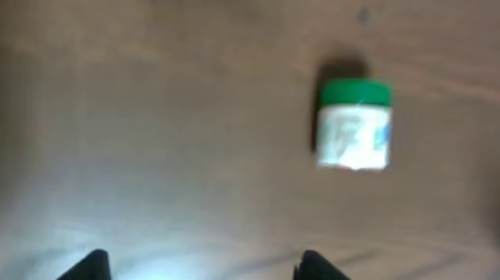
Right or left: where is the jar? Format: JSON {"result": "right"}
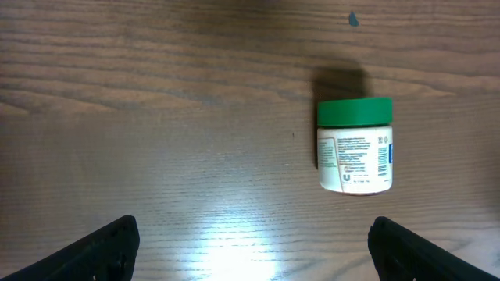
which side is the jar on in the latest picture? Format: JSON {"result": "right"}
